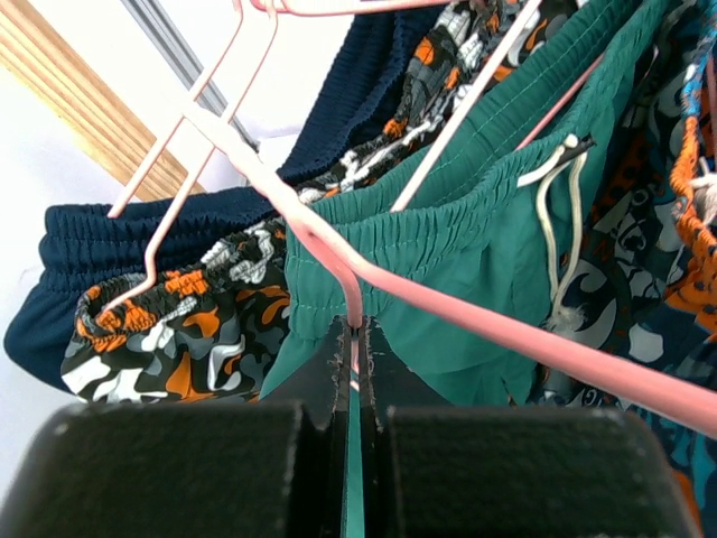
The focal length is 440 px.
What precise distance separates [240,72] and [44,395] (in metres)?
0.545

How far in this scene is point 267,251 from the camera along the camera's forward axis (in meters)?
0.259

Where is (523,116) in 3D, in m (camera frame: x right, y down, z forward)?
(0.109, -0.102, 0.288)

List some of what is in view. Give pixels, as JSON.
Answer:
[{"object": "empty pink hanger", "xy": [493, 325]}, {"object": "teal waistband", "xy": [448, 219]}]

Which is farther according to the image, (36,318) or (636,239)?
(636,239)

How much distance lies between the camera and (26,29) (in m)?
0.255

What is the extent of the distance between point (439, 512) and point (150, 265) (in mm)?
227

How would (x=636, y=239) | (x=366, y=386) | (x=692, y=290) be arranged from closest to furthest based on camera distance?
(x=366, y=386) → (x=692, y=290) → (x=636, y=239)

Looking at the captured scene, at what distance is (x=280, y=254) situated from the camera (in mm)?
268

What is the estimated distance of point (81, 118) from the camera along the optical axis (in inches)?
11.50

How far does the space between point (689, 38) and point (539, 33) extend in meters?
0.090

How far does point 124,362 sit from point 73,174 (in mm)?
327

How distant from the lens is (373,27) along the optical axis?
27.5 cm

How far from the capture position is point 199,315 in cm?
25.6

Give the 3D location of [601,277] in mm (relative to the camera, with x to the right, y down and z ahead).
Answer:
(235, 8, 420)

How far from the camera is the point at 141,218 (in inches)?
9.22

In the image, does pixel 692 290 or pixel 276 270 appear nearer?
pixel 692 290

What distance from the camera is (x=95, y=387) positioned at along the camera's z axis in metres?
0.243
